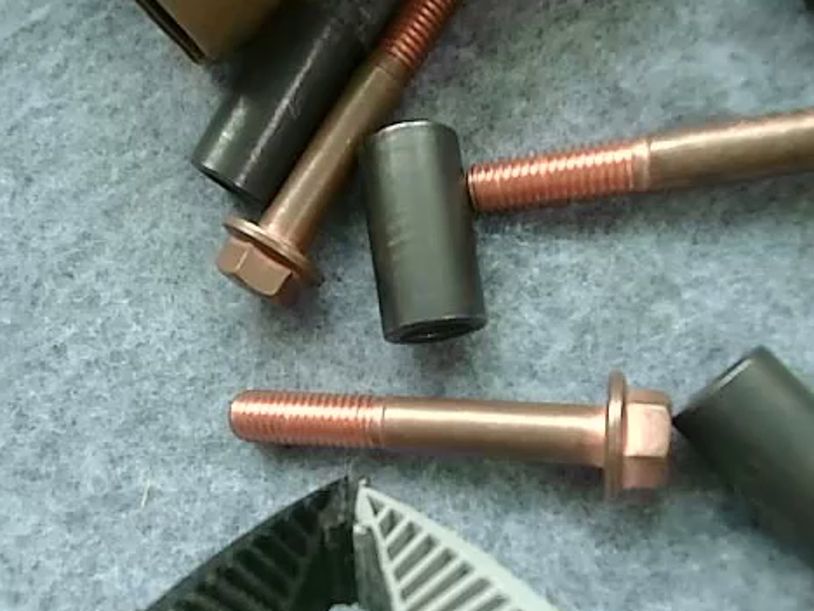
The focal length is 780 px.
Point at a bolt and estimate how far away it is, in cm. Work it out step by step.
Location: (451, 425)
Edges: (308, 391), (670, 439)
Size in pixels = √((670 - 308)² + (439 - 391)²) = 365 px
True size ≈ 6.2 cm
Depth = focal length × true size / size in pixels = 780 × 6.2 / 365 = 13.2 cm
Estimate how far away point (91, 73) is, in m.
0.164
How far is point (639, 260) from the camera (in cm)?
13.6
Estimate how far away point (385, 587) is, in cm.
10.3
